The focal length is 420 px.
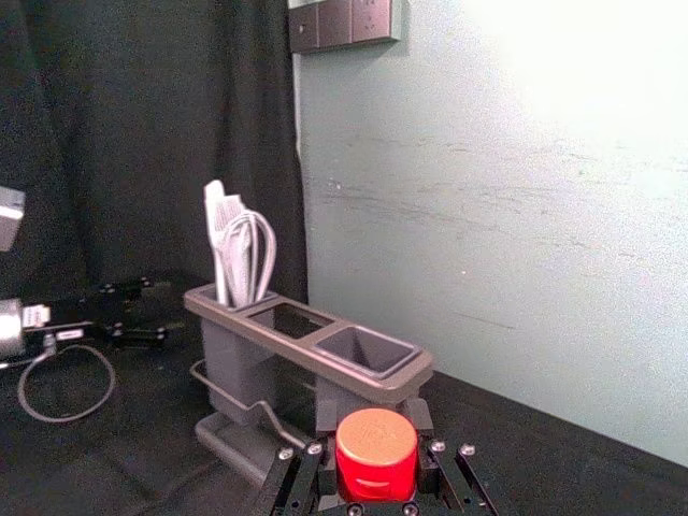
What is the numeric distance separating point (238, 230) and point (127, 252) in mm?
625

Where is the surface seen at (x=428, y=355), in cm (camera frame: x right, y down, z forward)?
(5.9, 6.7, 29.3)

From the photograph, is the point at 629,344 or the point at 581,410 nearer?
the point at 629,344

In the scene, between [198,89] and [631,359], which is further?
[198,89]

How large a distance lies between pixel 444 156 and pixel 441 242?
16.8 centimetres

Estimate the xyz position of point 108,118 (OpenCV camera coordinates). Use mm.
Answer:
(-444, -265, 792)

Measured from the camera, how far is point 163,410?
47.8 cm

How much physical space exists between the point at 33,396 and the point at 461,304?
2.310ft

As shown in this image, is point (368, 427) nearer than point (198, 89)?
Yes

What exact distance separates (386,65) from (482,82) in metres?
0.200

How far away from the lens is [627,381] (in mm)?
694

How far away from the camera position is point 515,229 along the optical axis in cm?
74.8

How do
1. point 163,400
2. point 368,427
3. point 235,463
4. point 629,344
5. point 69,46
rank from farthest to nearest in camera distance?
1. point 69,46
2. point 629,344
3. point 163,400
4. point 235,463
5. point 368,427

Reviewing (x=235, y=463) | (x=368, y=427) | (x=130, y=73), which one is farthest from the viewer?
(x=130, y=73)

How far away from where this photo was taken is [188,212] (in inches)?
36.89

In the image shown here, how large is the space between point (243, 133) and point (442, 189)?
0.460 m

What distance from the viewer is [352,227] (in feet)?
3.218

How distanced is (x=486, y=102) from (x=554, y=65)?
115 millimetres

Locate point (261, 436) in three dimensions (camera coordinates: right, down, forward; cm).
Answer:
(-8.4, 18.3, 43.4)

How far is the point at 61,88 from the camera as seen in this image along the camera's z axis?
73.2cm

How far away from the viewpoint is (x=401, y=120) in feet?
2.741

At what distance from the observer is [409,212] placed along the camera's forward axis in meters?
0.875

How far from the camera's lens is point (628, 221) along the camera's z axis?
639 mm
